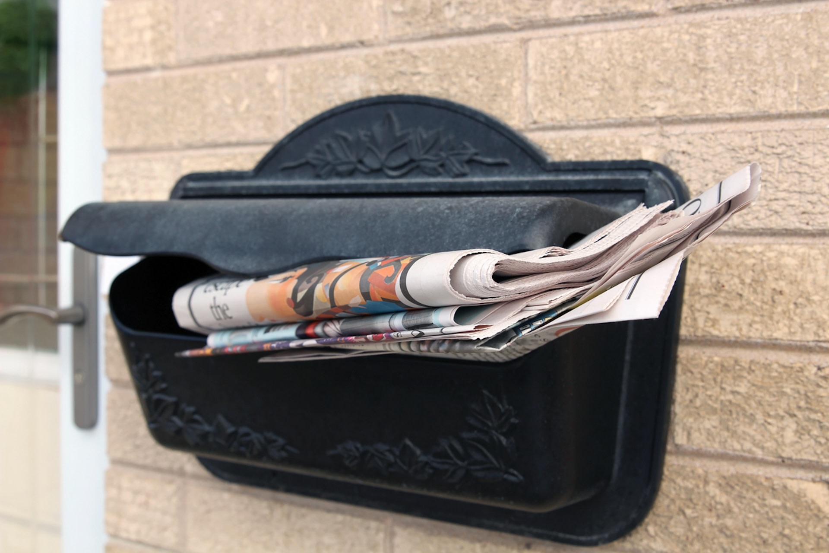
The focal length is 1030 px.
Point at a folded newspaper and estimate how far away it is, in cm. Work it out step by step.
Location: (458, 292)
Edge pixels: (181, 354), (753, 201)
Size in pixels = √((753 - 181)² + (354 - 201)²) = 592 px
Actual size ≈ 30.5 cm
Depth = focal length × actual size / size in pixels = 1030 × 30.5 / 592 = 53.1 cm
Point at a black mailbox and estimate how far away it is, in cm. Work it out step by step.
Location: (400, 405)
Edge pixels: (72, 220), (664, 414)
Size in pixels = √((664 - 72)² + (414 - 220)²) = 623 px
Actual size ≈ 39.2 cm
Depth = focal length × actual size / size in pixels = 1030 × 39.2 / 623 = 64.8 cm
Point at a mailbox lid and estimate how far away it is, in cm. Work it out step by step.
Location: (331, 228)
Edge pixels: (61, 236), (617, 215)
Size in pixels = √((617 - 61)² + (236 - 215)²) = 556 px
Actual size ≈ 32.8 cm
Depth = focal length × actual size / size in pixels = 1030 × 32.8 / 556 = 60.8 cm
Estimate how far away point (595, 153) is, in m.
0.671
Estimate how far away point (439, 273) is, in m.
0.516
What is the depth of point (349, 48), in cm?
74.8
